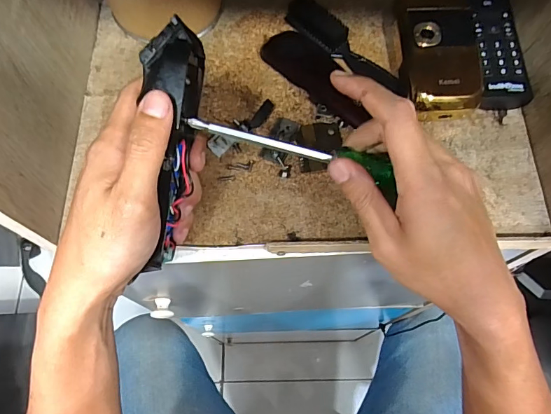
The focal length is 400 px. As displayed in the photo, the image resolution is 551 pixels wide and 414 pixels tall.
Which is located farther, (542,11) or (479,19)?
(479,19)

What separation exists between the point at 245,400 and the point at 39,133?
96.3cm

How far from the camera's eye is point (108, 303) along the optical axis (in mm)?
263

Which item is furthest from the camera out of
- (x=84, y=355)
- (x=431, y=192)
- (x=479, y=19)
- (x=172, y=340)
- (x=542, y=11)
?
(x=172, y=340)

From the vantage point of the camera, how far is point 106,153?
0.243 m

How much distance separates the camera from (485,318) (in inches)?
9.44

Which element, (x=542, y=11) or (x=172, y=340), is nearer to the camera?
(x=542, y=11)

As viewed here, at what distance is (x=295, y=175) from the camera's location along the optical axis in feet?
1.070

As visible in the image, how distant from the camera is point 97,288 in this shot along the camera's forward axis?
0.241 meters

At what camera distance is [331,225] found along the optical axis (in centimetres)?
30.8

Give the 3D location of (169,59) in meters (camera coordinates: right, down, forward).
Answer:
(-0.063, -0.087, 0.251)

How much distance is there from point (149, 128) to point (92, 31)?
0.638 feet

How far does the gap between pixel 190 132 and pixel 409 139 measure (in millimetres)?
141

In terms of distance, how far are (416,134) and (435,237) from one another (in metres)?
0.060

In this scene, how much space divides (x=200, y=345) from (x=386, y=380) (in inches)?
24.39

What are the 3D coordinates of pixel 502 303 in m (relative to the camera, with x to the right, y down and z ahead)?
(0.141, 0.060, 0.237)

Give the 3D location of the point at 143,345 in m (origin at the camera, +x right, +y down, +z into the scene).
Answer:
(-0.211, 0.226, 0.633)

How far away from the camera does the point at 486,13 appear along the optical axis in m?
0.364

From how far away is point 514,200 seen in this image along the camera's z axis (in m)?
0.310

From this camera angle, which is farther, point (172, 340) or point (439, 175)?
point (172, 340)

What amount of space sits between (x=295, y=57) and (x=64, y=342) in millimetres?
287

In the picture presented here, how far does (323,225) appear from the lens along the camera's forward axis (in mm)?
307

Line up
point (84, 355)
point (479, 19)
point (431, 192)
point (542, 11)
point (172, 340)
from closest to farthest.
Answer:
1. point (431, 192)
2. point (84, 355)
3. point (542, 11)
4. point (479, 19)
5. point (172, 340)
